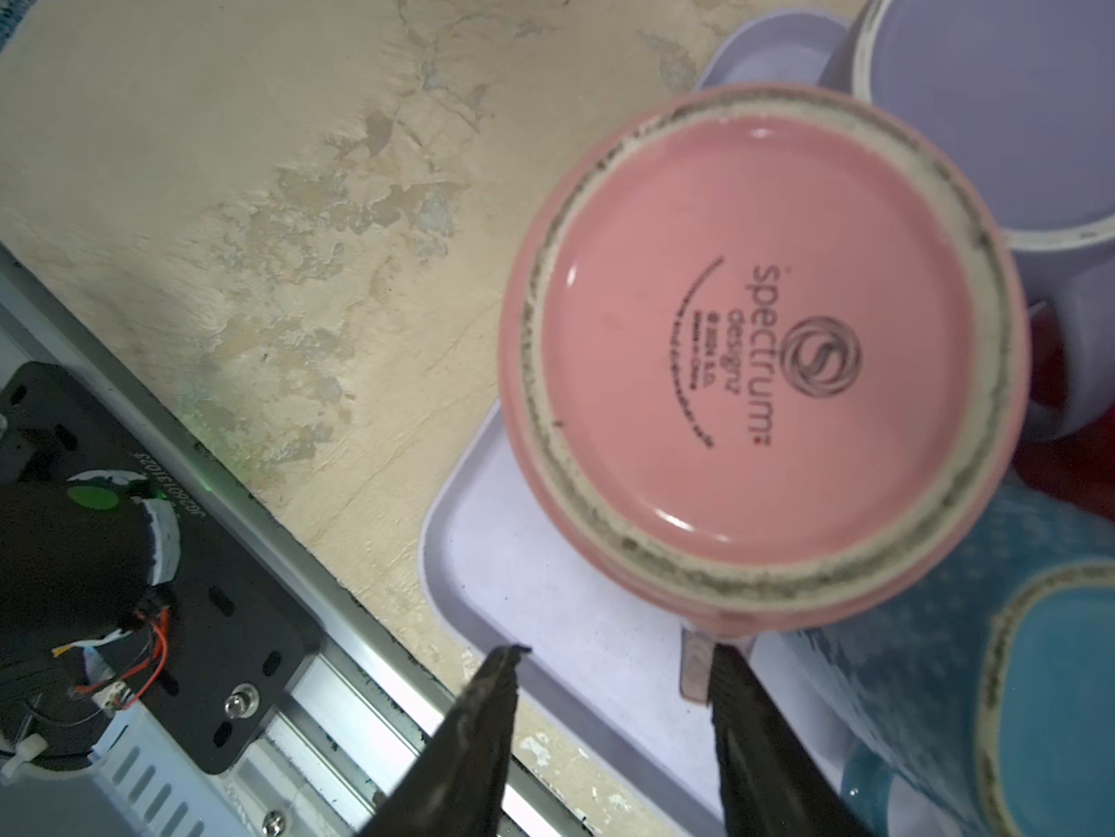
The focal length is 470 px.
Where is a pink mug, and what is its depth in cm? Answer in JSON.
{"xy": [757, 347], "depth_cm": 7.5}
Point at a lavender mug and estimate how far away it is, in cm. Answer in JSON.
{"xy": [1039, 116], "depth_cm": 9.9}
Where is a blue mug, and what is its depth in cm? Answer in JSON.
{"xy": [1112, 689], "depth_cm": 7.4}
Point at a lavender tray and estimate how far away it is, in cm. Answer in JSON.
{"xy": [532, 579], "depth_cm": 19.0}
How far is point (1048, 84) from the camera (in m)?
0.10
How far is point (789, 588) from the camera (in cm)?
7.1
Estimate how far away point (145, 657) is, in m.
0.20
